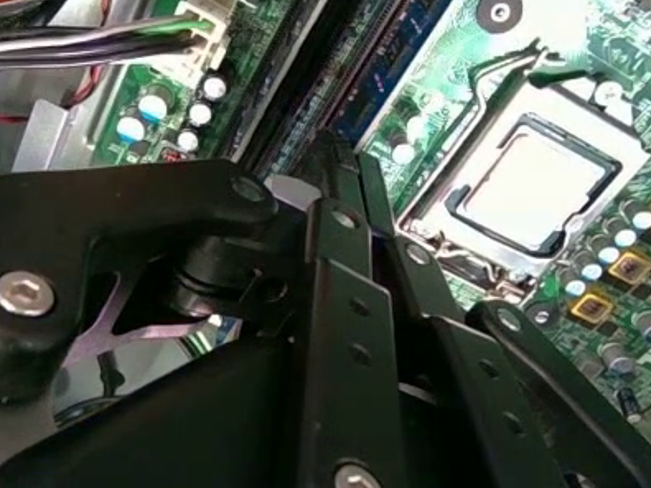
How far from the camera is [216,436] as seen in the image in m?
0.07

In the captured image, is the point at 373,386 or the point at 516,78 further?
the point at 516,78

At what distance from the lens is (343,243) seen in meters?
0.12

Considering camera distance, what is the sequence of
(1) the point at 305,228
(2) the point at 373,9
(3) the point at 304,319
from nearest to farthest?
(3) the point at 304,319 → (1) the point at 305,228 → (2) the point at 373,9

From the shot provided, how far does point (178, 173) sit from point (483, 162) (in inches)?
4.22

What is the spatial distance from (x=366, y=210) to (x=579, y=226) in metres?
0.09

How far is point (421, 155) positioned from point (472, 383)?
0.357 feet

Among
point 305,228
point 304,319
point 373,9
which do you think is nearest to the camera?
point 304,319

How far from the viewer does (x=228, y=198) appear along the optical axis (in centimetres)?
11.2

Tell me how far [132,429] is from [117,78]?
144mm

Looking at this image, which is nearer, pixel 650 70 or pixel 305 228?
pixel 305 228

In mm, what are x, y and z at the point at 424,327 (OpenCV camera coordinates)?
(16, 14, 109)

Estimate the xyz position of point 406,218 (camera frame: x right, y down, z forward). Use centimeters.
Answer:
(2.4, -0.8, 20.2)

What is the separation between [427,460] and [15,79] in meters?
0.17

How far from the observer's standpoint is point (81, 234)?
85 millimetres

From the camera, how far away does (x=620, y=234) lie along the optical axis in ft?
0.66

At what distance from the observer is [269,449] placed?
0.07 m

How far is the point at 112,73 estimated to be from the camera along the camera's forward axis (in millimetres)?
188

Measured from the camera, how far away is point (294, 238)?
0.398 feet

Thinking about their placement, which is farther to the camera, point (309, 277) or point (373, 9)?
point (373, 9)

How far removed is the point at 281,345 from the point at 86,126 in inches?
5.27

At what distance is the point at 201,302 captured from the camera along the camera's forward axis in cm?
11.3

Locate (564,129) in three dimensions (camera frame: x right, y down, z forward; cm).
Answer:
(6.6, -3.2, 18.4)
